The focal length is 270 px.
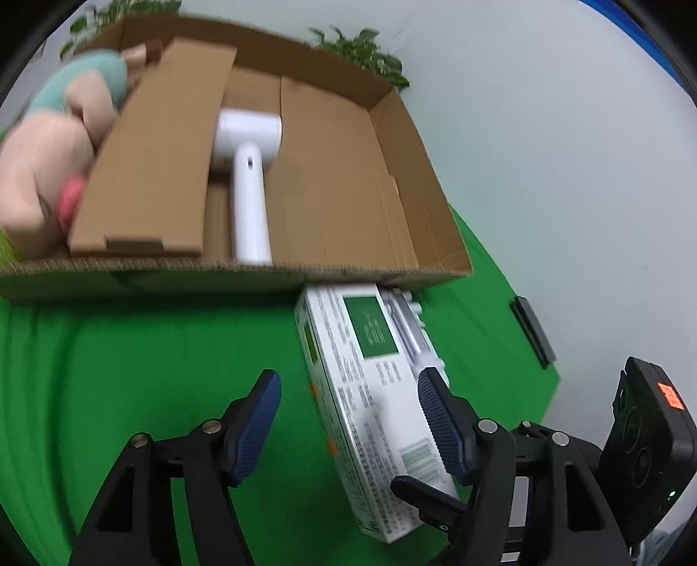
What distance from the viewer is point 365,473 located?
0.135 metres

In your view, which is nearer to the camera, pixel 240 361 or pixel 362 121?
pixel 240 361

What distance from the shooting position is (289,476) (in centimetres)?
14.1

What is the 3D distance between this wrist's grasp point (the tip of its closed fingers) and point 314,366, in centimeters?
5.7

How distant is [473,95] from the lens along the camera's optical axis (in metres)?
0.614

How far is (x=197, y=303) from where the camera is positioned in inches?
6.71

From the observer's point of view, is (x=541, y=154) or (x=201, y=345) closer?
(x=201, y=345)

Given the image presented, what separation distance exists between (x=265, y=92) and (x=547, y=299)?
72.8cm

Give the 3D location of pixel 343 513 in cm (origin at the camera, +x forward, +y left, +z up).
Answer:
(14.1, 0.4, -14.9)

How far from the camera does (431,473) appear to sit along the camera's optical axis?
14.8 centimetres

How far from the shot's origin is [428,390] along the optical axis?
0.102 meters

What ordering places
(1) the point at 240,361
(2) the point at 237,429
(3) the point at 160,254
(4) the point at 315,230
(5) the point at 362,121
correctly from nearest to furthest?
(2) the point at 237,429
(3) the point at 160,254
(1) the point at 240,361
(4) the point at 315,230
(5) the point at 362,121

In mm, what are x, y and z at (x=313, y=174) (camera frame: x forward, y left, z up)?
(278, 40, 142)

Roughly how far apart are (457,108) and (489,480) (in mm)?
989

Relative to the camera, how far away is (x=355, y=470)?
5.45 inches

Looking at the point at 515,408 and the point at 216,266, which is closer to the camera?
the point at 216,266

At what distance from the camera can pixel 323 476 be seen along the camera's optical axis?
151mm

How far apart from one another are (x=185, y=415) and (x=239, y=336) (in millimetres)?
69

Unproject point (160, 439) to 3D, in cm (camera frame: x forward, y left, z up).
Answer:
(11.1, 11.1, -8.3)

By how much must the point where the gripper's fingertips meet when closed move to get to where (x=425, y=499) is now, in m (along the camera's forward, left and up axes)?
(-0.033, -0.037, -0.062)

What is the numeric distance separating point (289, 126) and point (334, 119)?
97mm

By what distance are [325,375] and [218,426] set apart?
100 millimetres

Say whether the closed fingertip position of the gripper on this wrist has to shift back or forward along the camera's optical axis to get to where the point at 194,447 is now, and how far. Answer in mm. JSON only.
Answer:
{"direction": "back", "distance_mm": 71}

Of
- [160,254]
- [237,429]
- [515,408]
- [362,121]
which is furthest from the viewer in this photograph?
[362,121]

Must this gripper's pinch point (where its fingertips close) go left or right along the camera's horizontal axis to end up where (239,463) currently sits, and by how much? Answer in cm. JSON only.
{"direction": "left", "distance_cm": 3.2}

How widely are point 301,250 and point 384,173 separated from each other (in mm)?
210

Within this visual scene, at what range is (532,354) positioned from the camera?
0.449m
